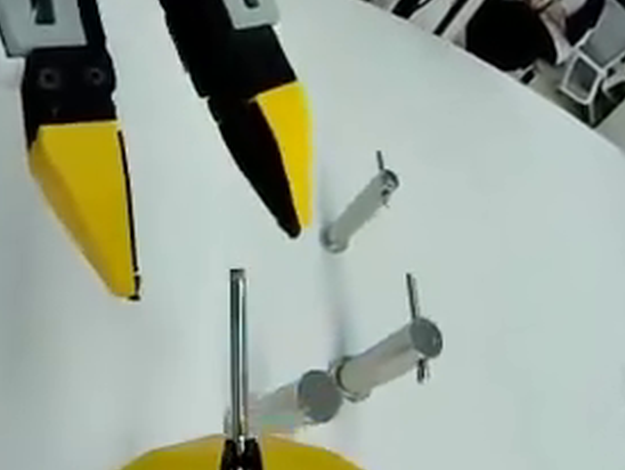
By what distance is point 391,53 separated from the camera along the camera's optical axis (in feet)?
1.594

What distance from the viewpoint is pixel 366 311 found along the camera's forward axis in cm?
27.9

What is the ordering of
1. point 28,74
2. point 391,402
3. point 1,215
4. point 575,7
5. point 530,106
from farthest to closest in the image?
point 575,7
point 530,106
point 391,402
point 1,215
point 28,74

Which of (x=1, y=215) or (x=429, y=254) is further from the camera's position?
(x=429, y=254)

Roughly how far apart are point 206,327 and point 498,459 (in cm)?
20.4

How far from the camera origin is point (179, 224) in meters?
0.249

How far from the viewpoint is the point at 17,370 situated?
169 mm

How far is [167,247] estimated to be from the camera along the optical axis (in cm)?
23.8

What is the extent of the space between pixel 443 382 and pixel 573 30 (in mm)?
2390

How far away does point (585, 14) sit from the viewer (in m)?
1.939

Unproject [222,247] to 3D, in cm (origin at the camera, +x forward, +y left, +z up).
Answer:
(25.5, 4.8, -0.7)

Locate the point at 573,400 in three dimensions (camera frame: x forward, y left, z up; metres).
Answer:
(0.337, -0.219, -0.132)

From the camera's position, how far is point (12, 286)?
7.34 inches

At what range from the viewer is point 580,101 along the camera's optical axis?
2.243 m

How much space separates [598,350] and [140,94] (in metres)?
0.448

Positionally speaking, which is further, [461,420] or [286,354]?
[461,420]

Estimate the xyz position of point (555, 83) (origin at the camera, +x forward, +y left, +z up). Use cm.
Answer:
(218.2, -128.5, 74.8)

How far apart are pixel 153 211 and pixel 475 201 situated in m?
0.277

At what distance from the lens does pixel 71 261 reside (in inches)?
8.19

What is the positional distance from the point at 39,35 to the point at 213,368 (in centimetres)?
16.4

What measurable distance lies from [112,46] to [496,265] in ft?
1.094

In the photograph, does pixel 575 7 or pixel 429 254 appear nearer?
pixel 429 254

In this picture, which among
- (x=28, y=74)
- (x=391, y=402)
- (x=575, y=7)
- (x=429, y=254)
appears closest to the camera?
(x=28, y=74)
